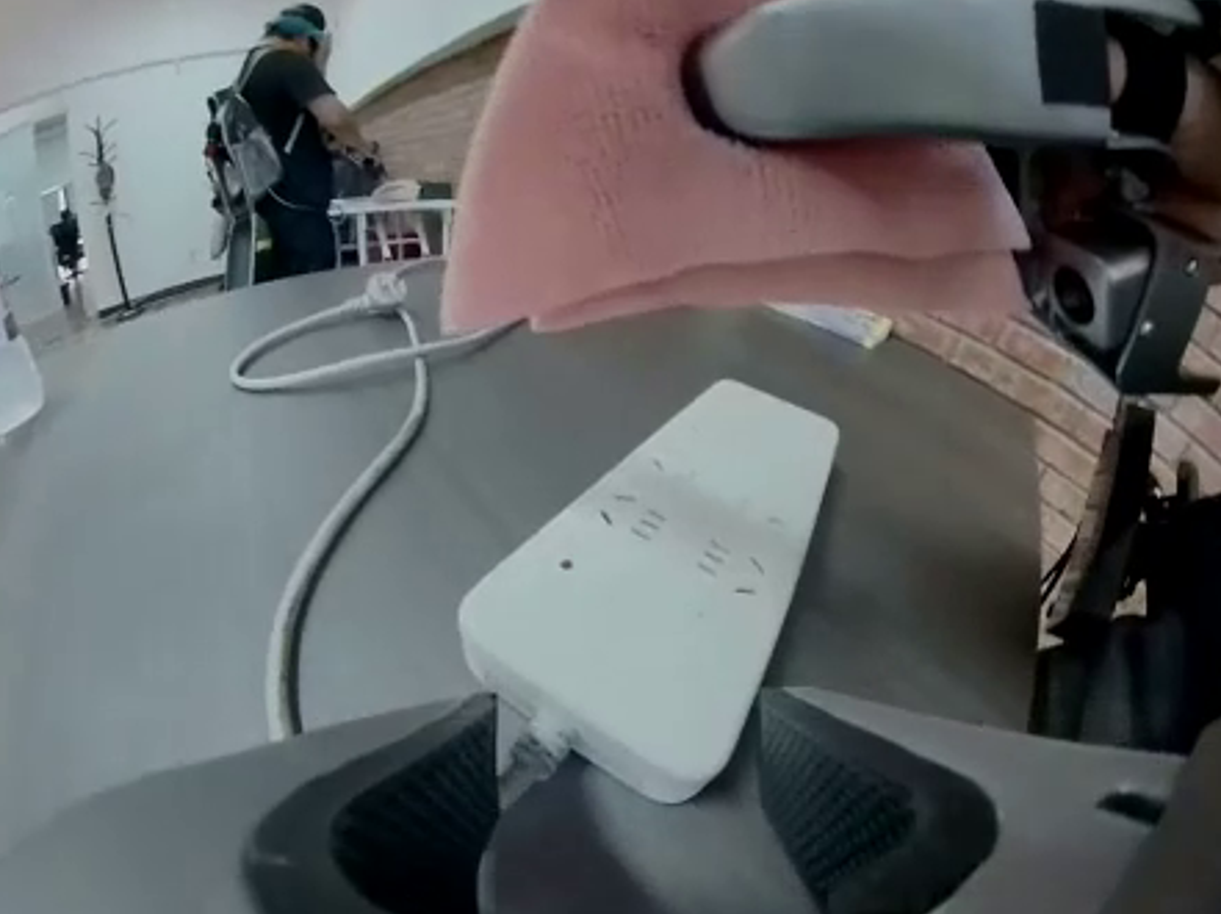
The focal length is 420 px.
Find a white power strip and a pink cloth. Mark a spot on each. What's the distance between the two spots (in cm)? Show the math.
White power strip: at (632, 630), depth ≈ 11.4 cm
Pink cloth: at (602, 206), depth ≈ 9.3 cm
Offset across the image ≈ 11.1 cm
Depth offset = 11.4 − 9.3 = 2.1 cm
Straight-line distance = √(offset across the image² + depth offset²) = √(11.1² + 2.1²) = 11.3 cm
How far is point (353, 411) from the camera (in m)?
0.229
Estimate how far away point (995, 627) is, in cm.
16.6
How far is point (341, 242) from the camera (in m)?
1.361
